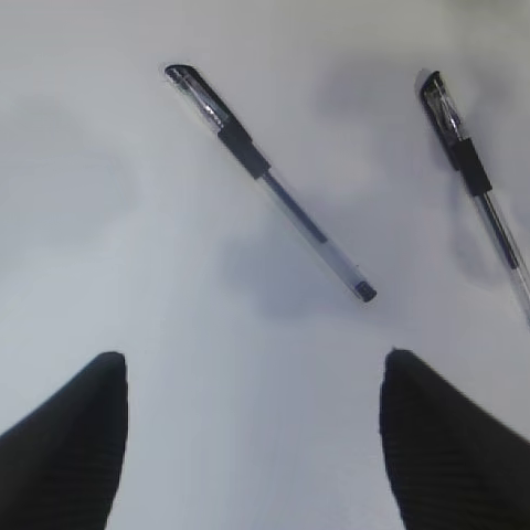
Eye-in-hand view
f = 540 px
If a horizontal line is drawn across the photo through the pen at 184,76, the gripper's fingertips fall below it.
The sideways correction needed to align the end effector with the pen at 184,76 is 3.3 centimeters left.
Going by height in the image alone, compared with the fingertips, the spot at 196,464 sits lower.
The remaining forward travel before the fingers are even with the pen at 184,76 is 17.2 centimeters.
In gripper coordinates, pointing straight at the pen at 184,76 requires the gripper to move up.
